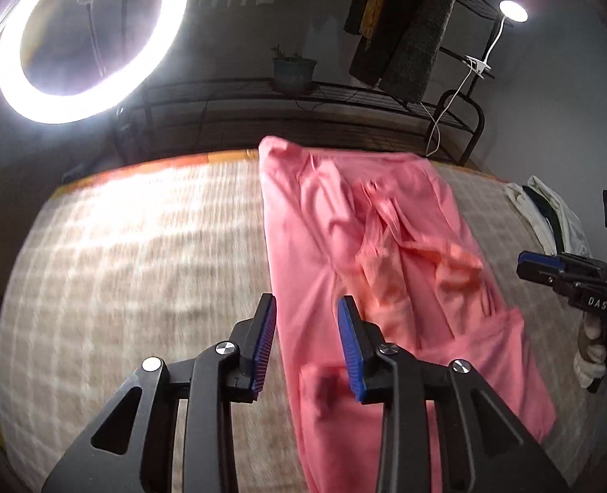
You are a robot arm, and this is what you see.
distance between the pink garment seen at (384, 266) and the checked bed seen at (136, 259): 8.0in.
farther target (the point at (208, 67), the point at (484, 346)): The point at (208, 67).
camera depth of the checked bed seen at (136, 259): 6.9in.
depth reading for the point at (342, 311): 4.2in.
camera range to the pink garment seen at (384, 266): 6.7in.
closest between the point at (236, 280) and the point at (181, 93): The point at (236, 280).
